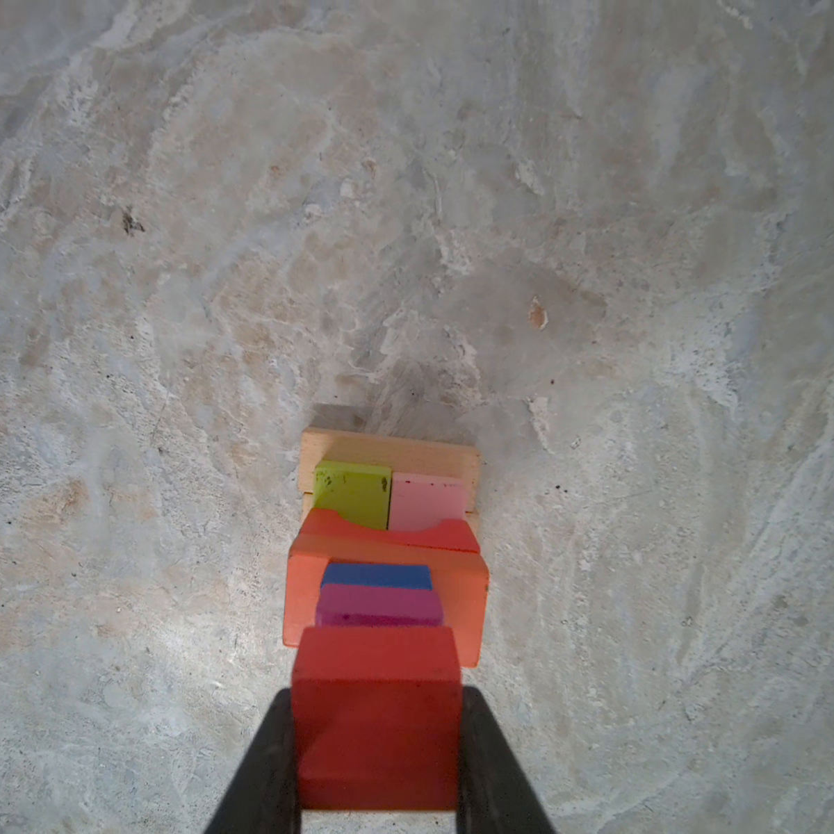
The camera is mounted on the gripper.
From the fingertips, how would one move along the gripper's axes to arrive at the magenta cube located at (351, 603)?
0.6 centimeters left / 0.5 centimeters up / 2.5 centimeters forward.
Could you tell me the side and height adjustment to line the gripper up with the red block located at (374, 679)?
0.0 centimeters left / 1.7 centimeters up.
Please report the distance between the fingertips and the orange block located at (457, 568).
5.4 centimeters.
